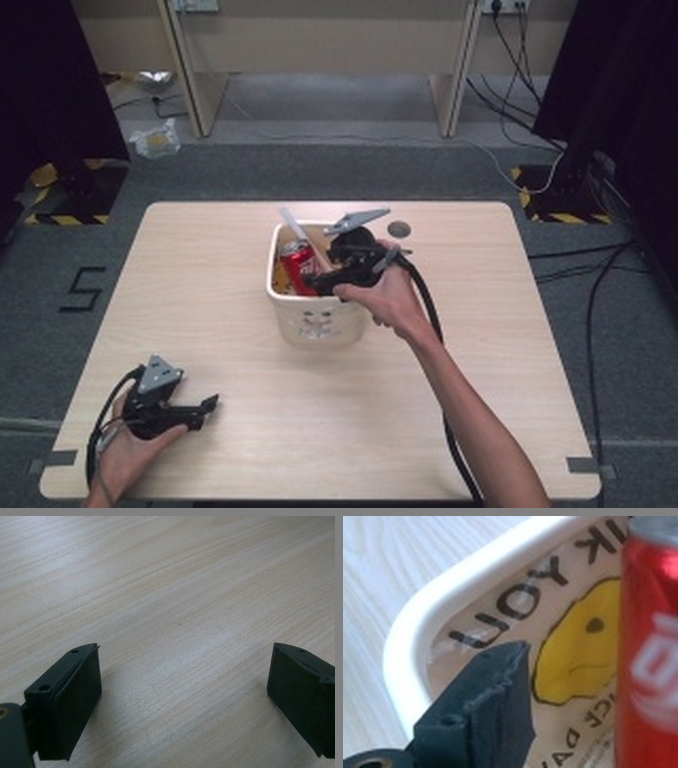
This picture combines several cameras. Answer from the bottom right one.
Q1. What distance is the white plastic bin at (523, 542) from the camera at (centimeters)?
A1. 14.6

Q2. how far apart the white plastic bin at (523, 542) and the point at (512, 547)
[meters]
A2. 0.004

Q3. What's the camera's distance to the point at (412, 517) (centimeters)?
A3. 41.1

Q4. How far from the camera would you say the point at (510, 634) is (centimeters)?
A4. 16.6

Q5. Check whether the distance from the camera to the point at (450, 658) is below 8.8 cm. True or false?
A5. false

